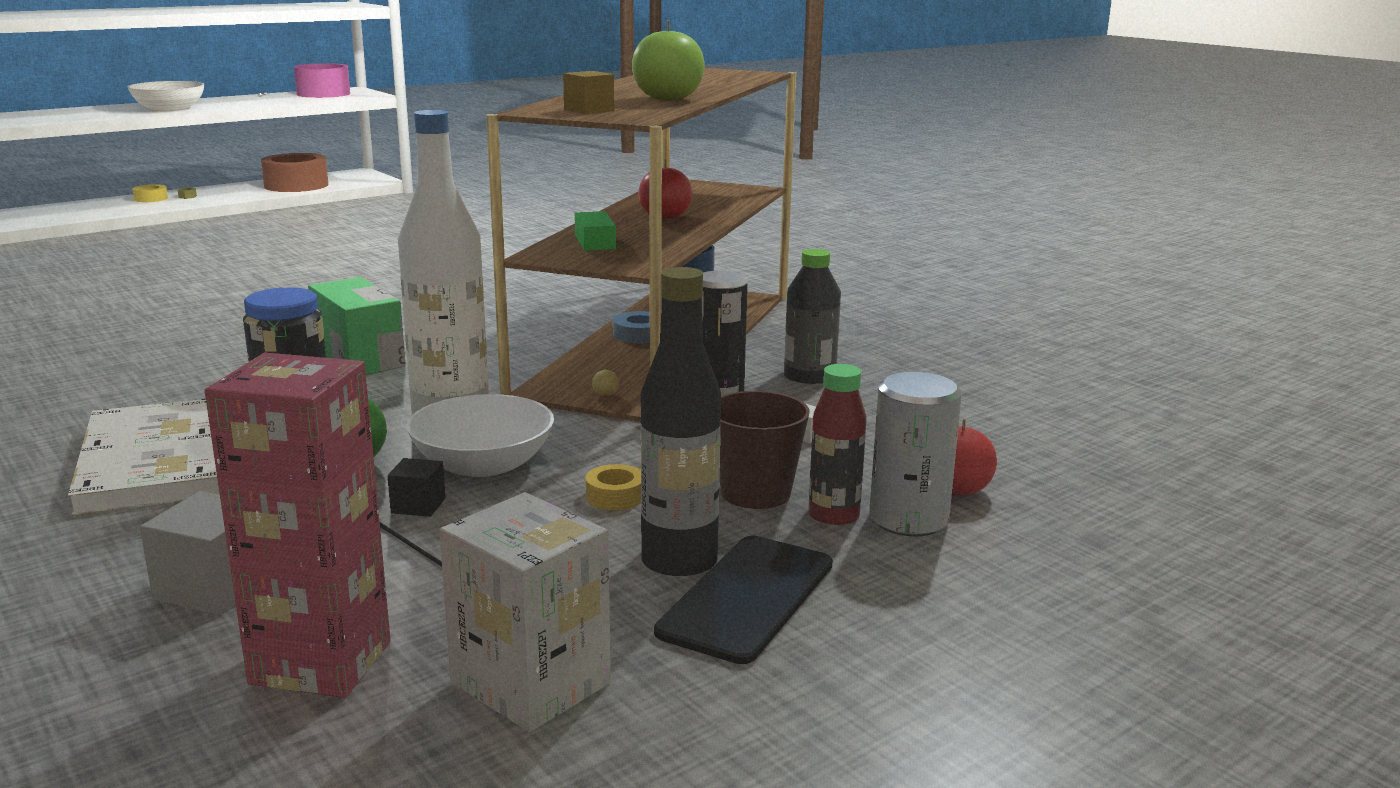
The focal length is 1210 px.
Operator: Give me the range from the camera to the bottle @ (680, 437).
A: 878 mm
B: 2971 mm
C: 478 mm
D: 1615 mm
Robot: A
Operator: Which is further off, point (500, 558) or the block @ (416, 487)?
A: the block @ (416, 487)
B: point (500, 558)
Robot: A
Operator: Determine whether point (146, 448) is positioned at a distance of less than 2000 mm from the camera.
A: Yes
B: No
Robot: A
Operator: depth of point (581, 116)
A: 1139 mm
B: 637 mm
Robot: A
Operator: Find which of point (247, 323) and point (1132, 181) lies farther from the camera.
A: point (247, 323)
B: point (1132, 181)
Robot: B
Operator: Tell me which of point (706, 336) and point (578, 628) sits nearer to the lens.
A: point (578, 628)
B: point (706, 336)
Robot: A
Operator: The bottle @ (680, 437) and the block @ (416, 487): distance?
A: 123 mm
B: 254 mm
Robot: B
